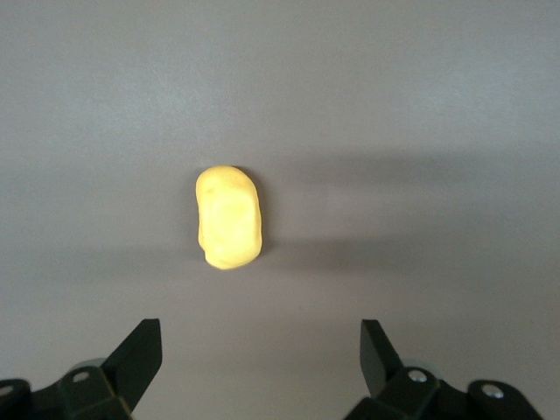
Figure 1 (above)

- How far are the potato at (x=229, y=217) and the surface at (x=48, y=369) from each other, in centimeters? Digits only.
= 27.3
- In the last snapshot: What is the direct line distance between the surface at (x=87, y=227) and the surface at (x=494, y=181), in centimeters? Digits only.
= 38.1
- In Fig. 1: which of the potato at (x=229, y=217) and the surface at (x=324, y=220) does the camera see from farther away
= surface at (x=324, y=220)
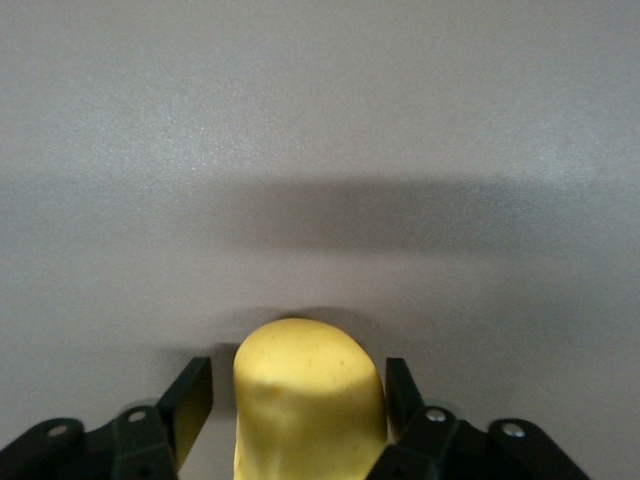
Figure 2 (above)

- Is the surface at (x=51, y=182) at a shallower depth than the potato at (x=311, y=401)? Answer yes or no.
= no
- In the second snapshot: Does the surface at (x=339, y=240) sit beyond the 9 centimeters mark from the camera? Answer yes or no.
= yes
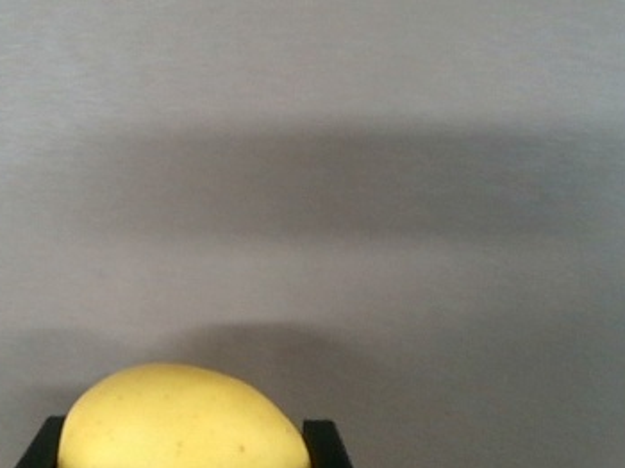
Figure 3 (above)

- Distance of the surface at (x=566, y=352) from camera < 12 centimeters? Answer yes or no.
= no
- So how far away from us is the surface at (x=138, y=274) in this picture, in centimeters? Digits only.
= 17.6
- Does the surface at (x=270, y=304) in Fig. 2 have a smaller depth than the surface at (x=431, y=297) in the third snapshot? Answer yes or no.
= yes
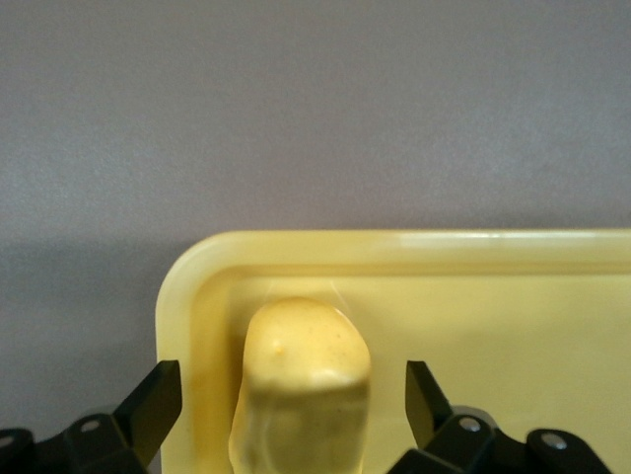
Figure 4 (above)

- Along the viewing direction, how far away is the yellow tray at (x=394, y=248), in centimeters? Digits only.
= 17.1
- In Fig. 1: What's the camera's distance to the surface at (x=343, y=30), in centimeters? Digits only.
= 28.1
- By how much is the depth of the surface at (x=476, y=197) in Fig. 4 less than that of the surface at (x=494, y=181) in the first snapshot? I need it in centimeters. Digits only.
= 11.6
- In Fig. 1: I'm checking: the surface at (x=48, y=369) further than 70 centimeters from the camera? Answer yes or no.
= no
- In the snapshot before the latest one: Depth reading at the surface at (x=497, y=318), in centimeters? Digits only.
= 18.8
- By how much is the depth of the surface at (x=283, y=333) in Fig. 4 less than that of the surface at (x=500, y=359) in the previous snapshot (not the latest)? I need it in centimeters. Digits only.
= 2.8
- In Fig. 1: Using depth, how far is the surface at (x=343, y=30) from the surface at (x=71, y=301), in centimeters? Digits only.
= 36.0
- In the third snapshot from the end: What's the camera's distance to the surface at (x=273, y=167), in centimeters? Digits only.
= 14.3
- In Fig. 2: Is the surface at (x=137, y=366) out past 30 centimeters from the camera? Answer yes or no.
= no
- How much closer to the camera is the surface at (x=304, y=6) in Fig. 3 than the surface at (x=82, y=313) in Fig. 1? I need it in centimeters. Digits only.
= 16.8
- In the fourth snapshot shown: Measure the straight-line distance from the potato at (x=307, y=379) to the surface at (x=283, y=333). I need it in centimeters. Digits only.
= 2.1
